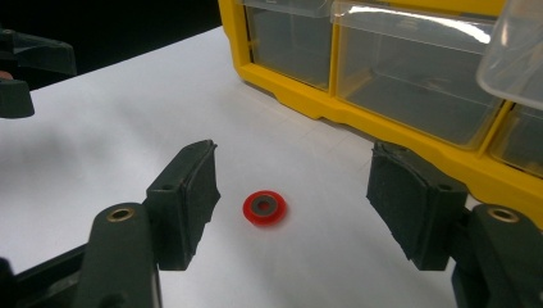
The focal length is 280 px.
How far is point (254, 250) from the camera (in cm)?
17.3
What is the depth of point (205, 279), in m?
0.162
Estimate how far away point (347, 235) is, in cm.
17.6
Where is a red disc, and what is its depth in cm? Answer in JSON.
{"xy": [264, 204], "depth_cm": 19.2}
